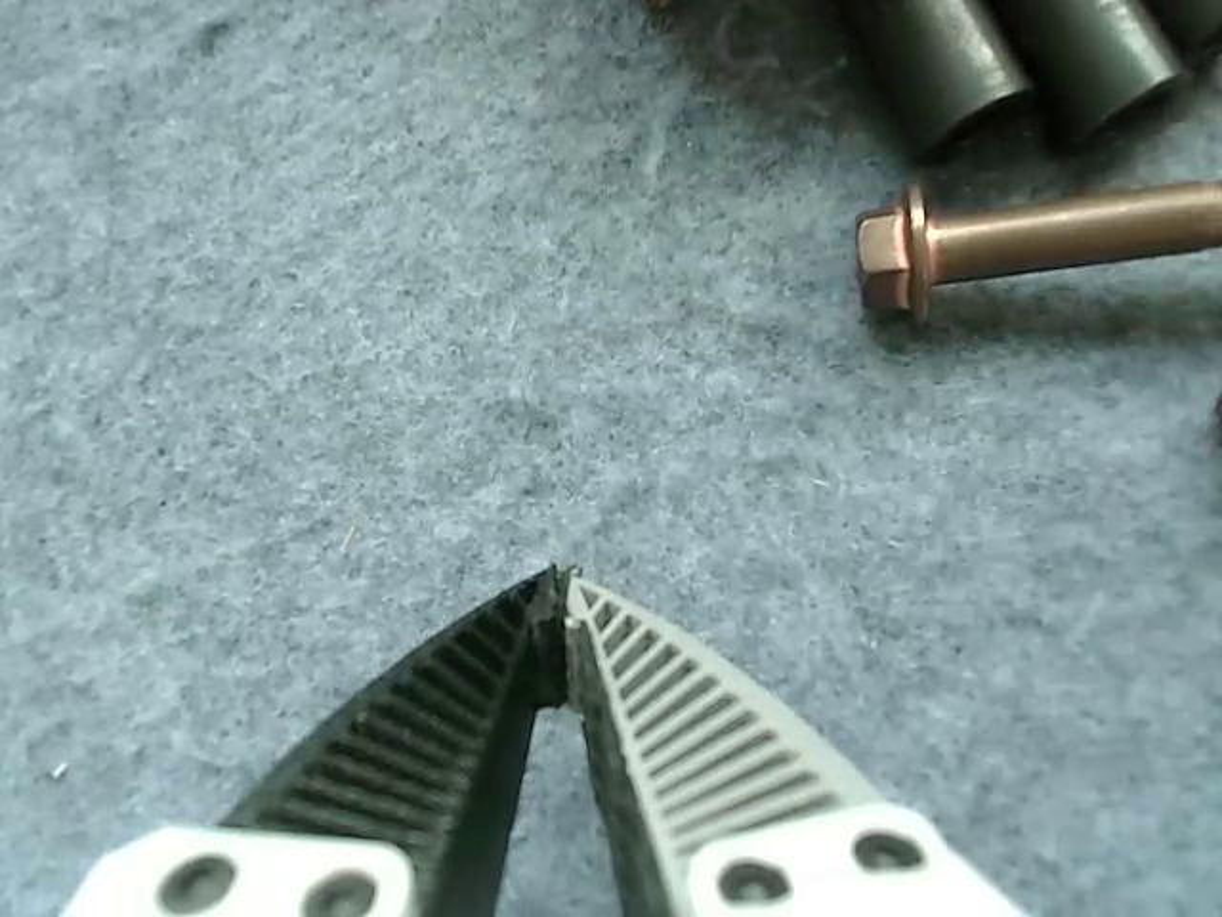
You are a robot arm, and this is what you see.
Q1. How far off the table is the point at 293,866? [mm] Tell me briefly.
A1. Relative to the table, the height of the point at 293,866 is 70 millimetres.

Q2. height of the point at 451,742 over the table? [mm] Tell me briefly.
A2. Measured up from the table, the point at 451,742 is at 48 millimetres.

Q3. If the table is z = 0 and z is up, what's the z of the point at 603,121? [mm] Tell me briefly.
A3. Measured up from the table, the point at 603,121 is at 0 millimetres.

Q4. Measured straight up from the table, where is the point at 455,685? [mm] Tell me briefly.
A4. Measured up from the table, the point at 455,685 is at 39 millimetres.

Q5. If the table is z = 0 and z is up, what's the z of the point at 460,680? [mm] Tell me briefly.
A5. Relative to the table, the height of the point at 460,680 is 38 millimetres.

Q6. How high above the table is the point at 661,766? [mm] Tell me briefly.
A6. Relative to the table, the height of the point at 661,766 is 48 millimetres.

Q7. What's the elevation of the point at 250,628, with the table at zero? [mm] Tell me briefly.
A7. Relative to the table, the height of the point at 250,628 is 0 millimetres.

